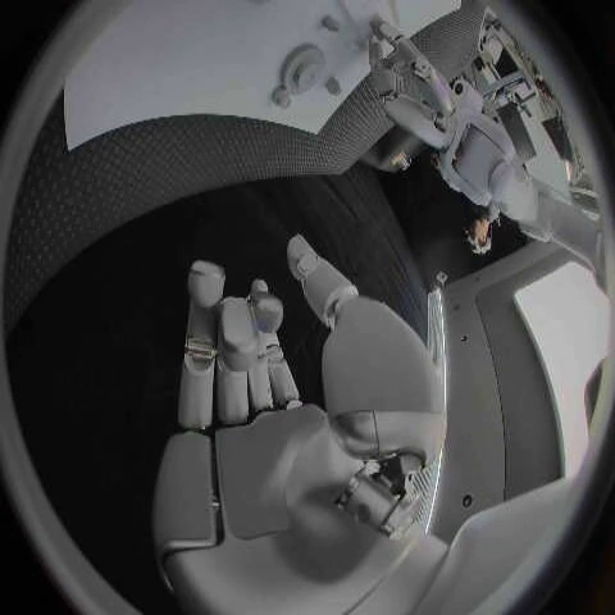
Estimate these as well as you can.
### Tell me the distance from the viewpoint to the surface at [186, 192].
~20.9 centimetres

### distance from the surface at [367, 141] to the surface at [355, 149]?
~5.5 centimetres

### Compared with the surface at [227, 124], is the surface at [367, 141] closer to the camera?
nope

